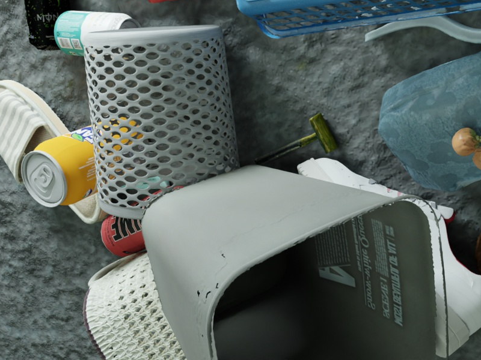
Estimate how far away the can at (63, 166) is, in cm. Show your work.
Edge pixels: (59, 136), (59, 205)
True size: about 8.6 cm
Apparent size = 205 - 136 = 69 px
Focal length: about 550 px
Depth = focal length * true size / apparent size = 550 * 8.6 / 69 = 68.6 cm
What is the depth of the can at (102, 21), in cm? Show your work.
Edge pixels: (55, 22), (140, 26)
True size: about 10.2 cm
Apparent size = sqrt((140 - 55)^2 + (26 - 22)^2) = 85 px
Depth = focal length * true size / apparent size = 550 * 10.2 / 85 = 66.0 cm
